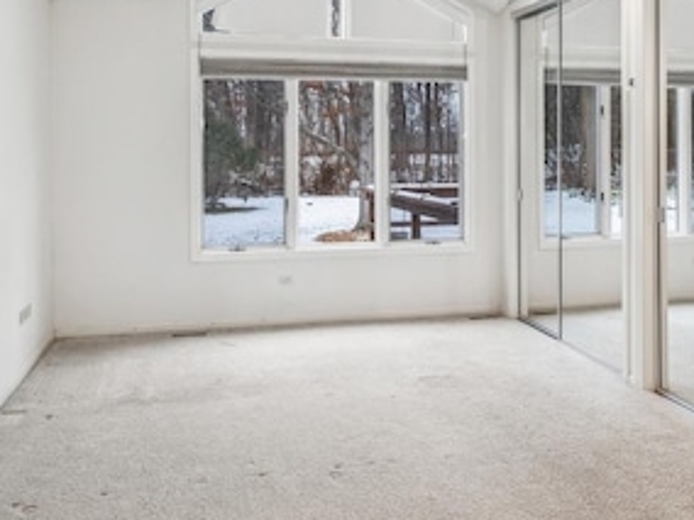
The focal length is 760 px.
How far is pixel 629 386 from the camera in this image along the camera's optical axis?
434 cm

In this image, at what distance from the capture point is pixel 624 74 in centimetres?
414

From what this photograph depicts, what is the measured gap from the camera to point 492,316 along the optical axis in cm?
608

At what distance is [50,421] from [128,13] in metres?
2.90

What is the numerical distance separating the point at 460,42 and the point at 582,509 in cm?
388

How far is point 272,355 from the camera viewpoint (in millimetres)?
5072

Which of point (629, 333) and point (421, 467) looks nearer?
point (421, 467)

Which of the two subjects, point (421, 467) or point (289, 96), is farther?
point (289, 96)

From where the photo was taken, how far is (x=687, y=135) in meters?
3.95

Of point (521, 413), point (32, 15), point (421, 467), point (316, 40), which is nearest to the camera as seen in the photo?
point (421, 467)

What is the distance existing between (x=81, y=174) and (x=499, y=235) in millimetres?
3166

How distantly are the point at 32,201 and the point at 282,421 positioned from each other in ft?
7.10

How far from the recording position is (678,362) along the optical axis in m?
4.28

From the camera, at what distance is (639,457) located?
3.38 metres

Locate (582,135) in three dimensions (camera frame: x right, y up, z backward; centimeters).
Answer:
(157, 84, -497)

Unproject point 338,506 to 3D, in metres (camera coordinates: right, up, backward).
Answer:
(-0.03, -0.90, -2.99)

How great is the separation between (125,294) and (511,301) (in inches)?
114

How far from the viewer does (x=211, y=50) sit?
215 inches

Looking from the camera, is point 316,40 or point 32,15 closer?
point 32,15

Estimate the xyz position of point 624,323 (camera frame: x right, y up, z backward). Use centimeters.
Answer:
(159, -35, -441)

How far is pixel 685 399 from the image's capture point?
4087 millimetres

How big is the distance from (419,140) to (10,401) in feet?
11.0

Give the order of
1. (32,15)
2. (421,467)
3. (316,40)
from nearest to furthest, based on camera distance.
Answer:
(421,467)
(32,15)
(316,40)
